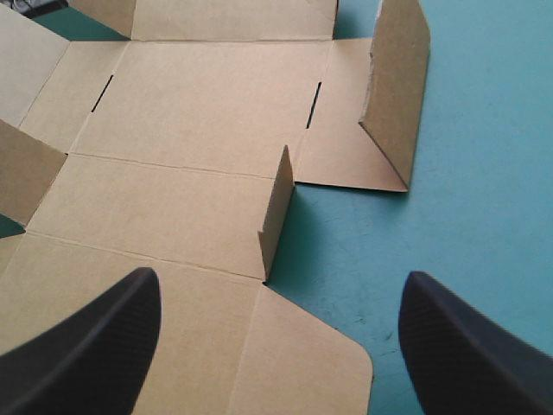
Query: what is distance of the spot at column 136, row 17 to the camera
Report lengths in cm. Digits only.
Result: 54.2
Query: Between the spot at column 86, row 90 and the spot at column 190, row 392, how far is it in cm? Digits only.
Result: 37.5
Query: What distance separates the spot at column 418, row 118 from the camera in cm? Digits only.
Result: 38.4
Query: Which has the larger distance to the camera, the spot at column 524, row 22 or the spot at column 296, row 379?
Result: spot at column 524, row 22
Query: Does the camera see the spot at column 190, row 392 at a greater distance than the spot at column 269, row 165? Yes or no?
Result: No
Query: Estimate how far from the lens the spot at column 86, row 90 is. Report lengths in cm. Digits only.
Result: 52.5
